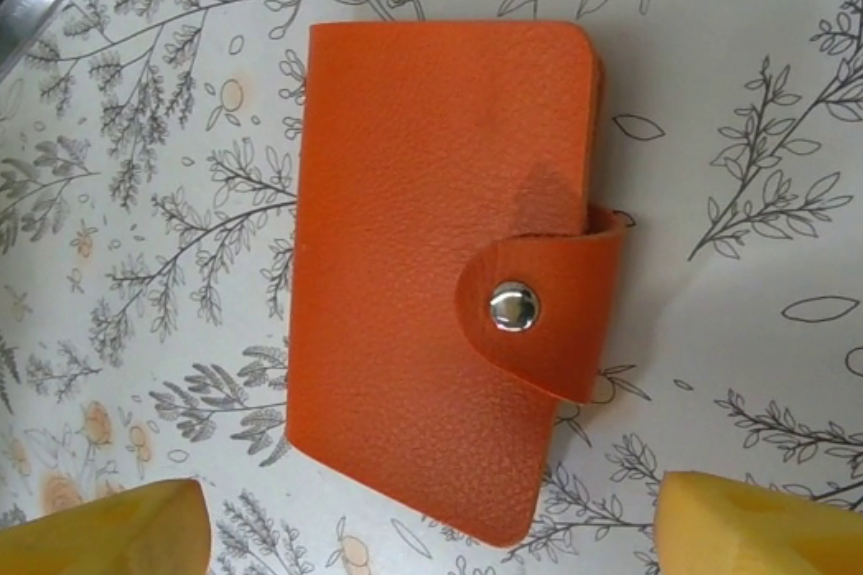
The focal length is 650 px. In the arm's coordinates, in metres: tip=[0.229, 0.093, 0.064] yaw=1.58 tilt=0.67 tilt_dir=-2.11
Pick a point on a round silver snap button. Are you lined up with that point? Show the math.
Round silver snap button: at (514, 307)
Where the gripper would land if it went straight down: (535, 429)
Gap right in the image: about -0.001 m
Gap up in the image: about 0.025 m
Image right, in the arm's axes = (cos(yaw), sin(yaw)) = (cos(1.58), sin(1.58)) = (-0.009, 1.000)
Image up, in the arm's axes = (-sin(yaw), cos(yaw)) = (-1.000, -0.009)
Move = gap right * image right + gap up * image up = -0.001 * (-0.009, 1.000) + 0.025 * (-1.000, -0.009) = (-0.025, -0.001) m
Goal = tip + move = (0.229, 0.093) + (-0.025, -0.001) = (0.204, 0.092) m
Length of the move = sqrt((-0.025)^2 + (-0.001)^2) = 0.025 m
Lined up (within 0.02 m)? 0.025 >= 0.02, so no
